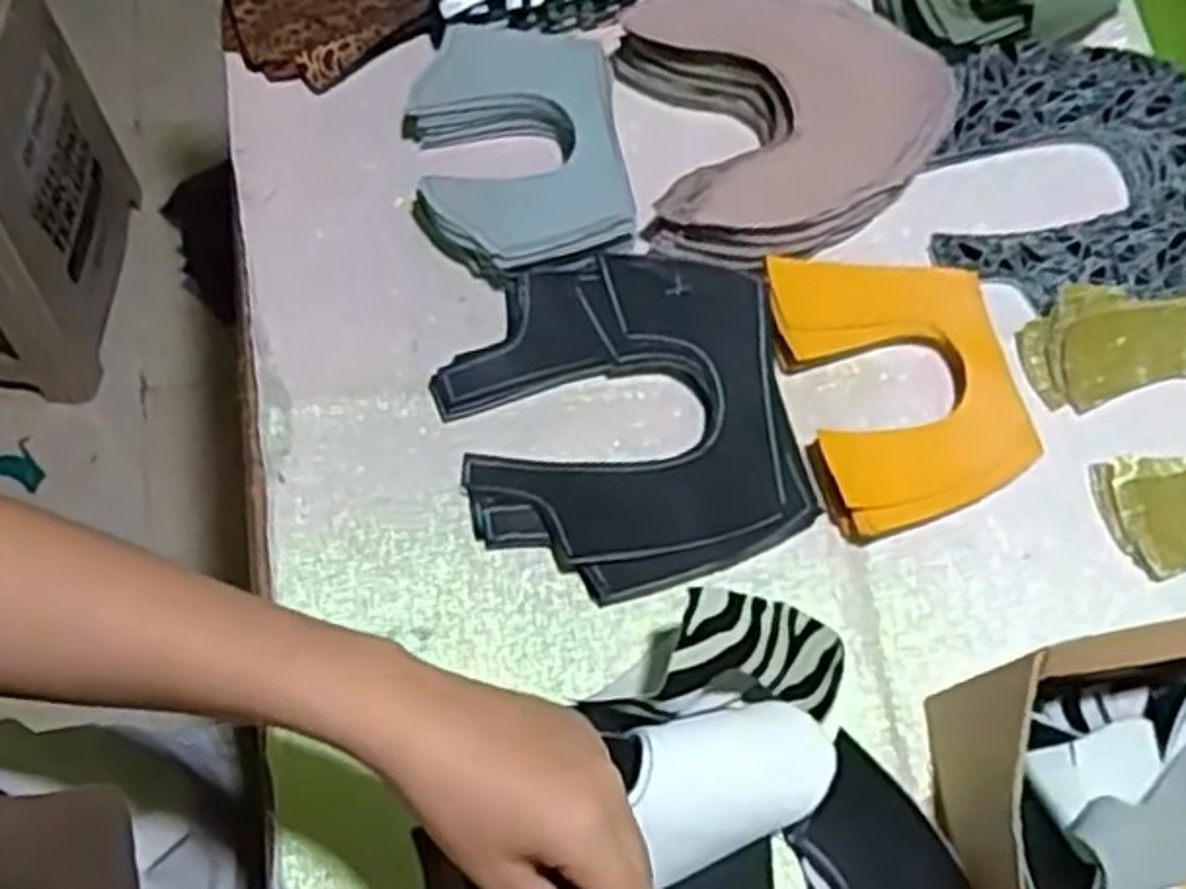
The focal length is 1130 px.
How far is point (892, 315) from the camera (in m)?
0.629
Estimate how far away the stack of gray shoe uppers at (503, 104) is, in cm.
67.2
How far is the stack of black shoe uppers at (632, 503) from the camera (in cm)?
62.7
